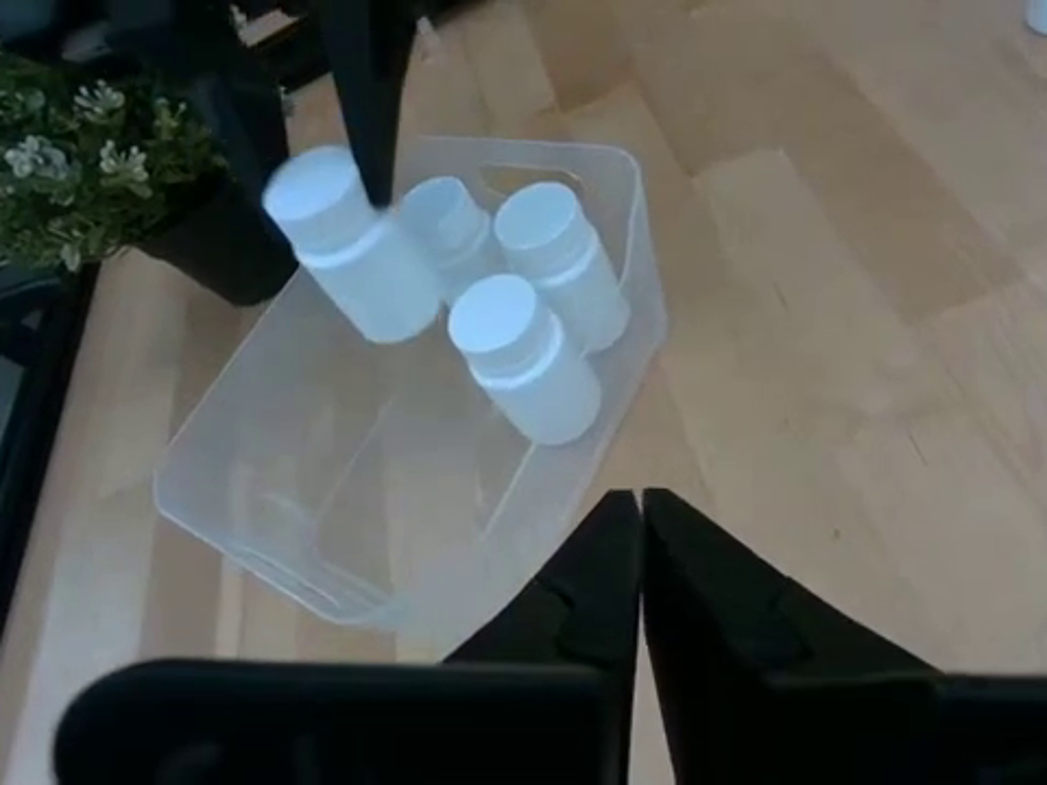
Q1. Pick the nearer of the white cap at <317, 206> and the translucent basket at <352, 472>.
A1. white cap

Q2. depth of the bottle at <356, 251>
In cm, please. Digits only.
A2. 24.5

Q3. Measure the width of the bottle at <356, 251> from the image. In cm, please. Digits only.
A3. 3.5

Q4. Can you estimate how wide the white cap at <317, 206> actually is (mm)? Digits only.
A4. 31

